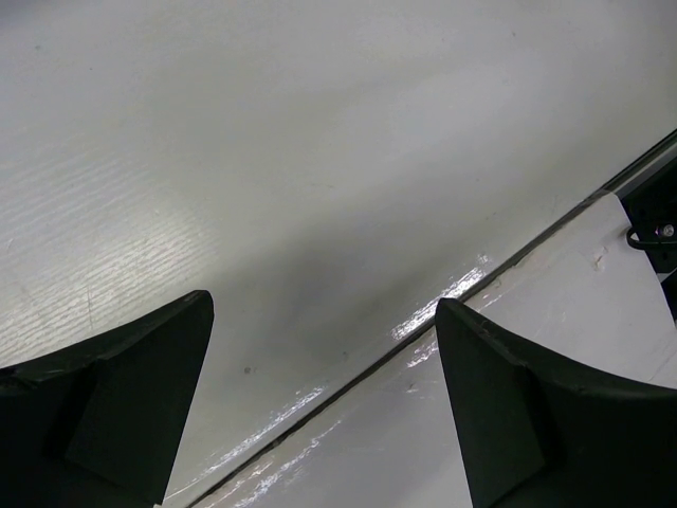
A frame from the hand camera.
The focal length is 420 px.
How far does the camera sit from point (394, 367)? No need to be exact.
27 cm
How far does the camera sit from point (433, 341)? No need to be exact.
28 cm
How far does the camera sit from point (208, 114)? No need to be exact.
25 cm
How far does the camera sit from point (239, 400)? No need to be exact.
25 cm
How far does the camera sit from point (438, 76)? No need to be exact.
29 cm
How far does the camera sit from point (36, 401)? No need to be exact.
6 cm
